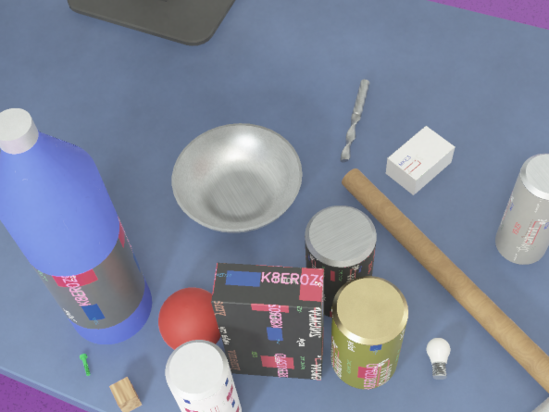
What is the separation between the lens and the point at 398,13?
1.029 m

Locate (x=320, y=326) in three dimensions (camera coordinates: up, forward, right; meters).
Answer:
(-0.102, 0.654, 0.039)

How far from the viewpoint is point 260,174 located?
35.37 inches

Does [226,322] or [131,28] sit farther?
[131,28]

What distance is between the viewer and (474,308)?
0.777m

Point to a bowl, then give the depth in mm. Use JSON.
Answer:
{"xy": [237, 178], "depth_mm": 897}

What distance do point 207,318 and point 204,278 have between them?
0.096 meters

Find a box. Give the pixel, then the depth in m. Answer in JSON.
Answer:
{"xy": [270, 318], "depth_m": 0.651}

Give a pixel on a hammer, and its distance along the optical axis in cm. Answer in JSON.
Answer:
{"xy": [494, 321], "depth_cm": 76.5}

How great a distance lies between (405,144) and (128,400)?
0.408 metres

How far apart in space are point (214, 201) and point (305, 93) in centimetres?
19.0

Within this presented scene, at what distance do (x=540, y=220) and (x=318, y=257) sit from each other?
22.0 cm

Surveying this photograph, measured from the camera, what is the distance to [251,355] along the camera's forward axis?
2.383ft

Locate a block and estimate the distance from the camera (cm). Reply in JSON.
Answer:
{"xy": [125, 395], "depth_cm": 74.0}

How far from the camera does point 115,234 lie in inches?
26.73

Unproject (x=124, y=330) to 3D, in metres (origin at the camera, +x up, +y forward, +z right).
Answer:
(-0.127, 0.785, -0.153)

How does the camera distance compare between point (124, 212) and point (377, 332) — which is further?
point (124, 212)

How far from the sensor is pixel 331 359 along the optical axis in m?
0.762

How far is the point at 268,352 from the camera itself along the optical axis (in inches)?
28.19

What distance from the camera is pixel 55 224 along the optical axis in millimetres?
603
